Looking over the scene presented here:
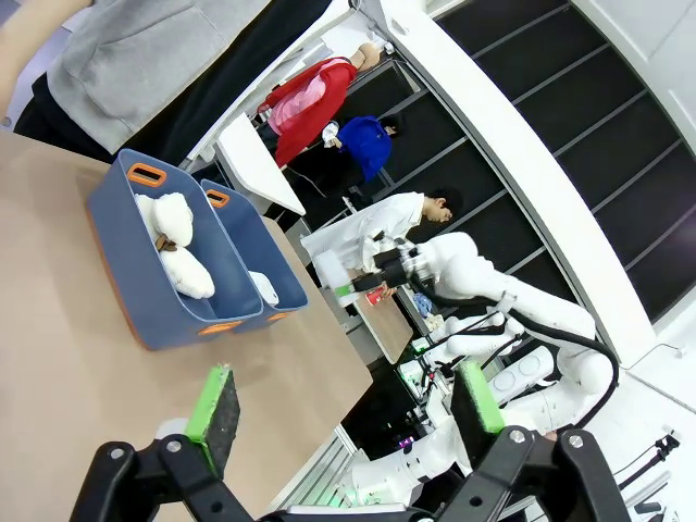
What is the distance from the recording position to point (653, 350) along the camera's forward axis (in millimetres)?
2720

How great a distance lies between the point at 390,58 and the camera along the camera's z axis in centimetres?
446.1

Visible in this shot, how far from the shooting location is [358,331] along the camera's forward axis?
2.381m

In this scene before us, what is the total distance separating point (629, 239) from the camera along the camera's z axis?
3.197 m

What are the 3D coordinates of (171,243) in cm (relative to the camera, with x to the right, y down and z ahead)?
(-25.4, -3.5, 53.3)

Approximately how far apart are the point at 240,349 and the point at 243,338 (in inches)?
1.25

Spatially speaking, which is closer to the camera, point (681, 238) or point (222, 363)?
point (222, 363)

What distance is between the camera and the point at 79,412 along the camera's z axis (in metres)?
0.305

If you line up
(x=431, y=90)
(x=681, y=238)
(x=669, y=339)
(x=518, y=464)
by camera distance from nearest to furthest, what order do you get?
(x=518, y=464) → (x=669, y=339) → (x=681, y=238) → (x=431, y=90)

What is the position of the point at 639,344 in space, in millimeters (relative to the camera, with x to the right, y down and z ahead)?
(2797, 737, 2988)

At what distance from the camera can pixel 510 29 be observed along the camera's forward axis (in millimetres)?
3873

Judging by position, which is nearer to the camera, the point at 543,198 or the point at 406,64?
the point at 543,198

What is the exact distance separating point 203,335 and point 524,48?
478.0cm

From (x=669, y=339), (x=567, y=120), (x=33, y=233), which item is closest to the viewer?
(x=33, y=233)

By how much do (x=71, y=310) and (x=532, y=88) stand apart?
4.565 metres

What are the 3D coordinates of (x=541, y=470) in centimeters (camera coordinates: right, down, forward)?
(5.3, 5.6, 8.9)

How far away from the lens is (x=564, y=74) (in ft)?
11.786

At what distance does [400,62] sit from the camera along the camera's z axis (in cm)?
441.9

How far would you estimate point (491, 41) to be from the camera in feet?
12.964

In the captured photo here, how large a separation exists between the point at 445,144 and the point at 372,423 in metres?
3.180

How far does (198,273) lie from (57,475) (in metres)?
0.357

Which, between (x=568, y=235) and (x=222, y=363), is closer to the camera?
(x=222, y=363)

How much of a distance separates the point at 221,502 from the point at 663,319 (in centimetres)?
420.5
